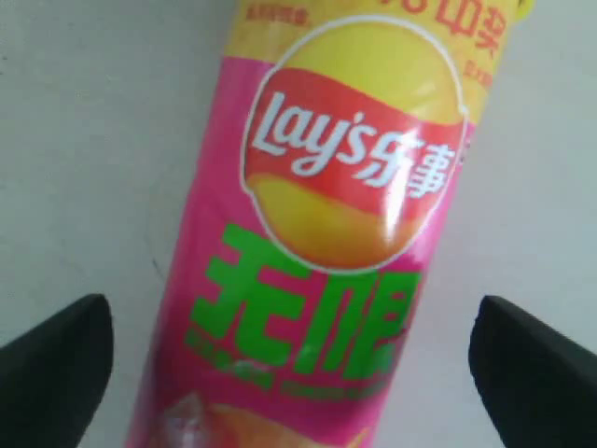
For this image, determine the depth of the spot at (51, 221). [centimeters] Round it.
18
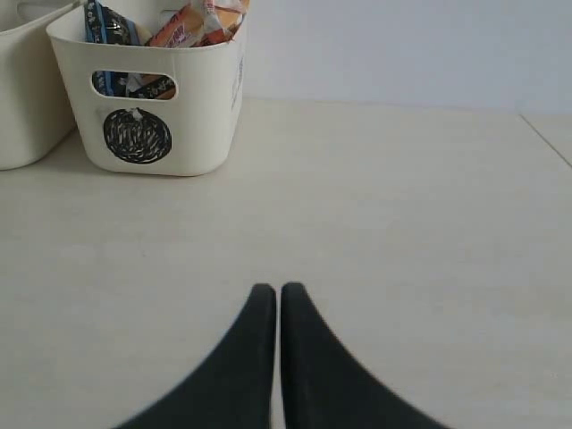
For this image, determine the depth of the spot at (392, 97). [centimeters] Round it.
67
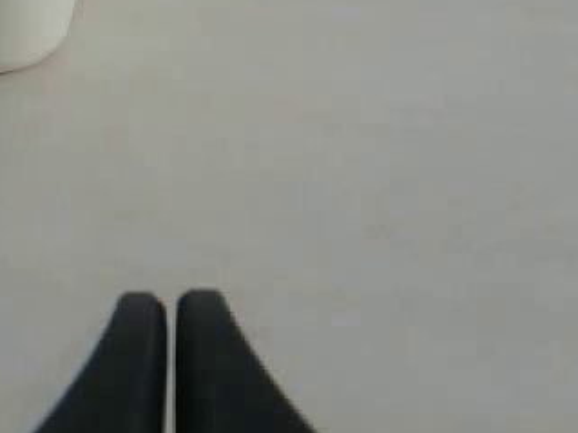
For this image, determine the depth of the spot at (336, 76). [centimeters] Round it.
51
